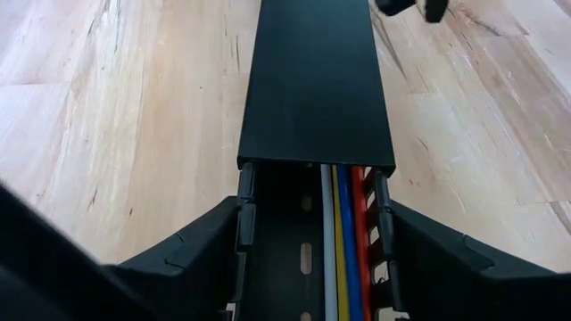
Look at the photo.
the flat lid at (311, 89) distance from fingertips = 46 millimetres
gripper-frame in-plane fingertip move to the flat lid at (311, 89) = left 2 millimetres, up 45 millimetres
